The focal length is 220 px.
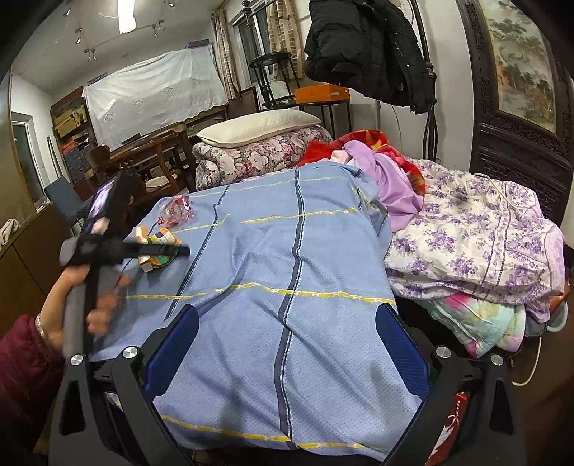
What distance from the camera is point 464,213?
0.528 m

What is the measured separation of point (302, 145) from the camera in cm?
116.6

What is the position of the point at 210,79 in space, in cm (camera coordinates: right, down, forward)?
(-114.4, -242.2, 242.2)

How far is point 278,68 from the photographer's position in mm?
1547

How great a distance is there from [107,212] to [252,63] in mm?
1834

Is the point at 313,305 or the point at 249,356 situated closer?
the point at 249,356

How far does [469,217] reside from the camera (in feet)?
1.640

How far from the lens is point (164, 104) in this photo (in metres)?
2.225

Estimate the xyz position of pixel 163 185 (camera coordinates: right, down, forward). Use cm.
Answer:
(-67.6, -31.7, 103.2)

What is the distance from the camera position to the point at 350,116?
141.4cm

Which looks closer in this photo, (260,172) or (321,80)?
(321,80)

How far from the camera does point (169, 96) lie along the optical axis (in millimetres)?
2220

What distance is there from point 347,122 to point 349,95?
0.241 metres

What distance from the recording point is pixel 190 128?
8.578 ft

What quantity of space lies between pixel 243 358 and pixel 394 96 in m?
1.077

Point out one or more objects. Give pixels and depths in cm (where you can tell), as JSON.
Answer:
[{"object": "wrapper", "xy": [178, 210], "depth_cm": 38.1}, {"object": "folded floral quilt", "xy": [262, 154], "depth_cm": 105.5}, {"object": "carton", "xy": [163, 235]}, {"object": "white pillow", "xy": [258, 125], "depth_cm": 106.9}, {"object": "carved dark screen", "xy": [517, 108]}]

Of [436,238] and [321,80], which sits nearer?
[436,238]

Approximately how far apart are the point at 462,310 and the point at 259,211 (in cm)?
45.7
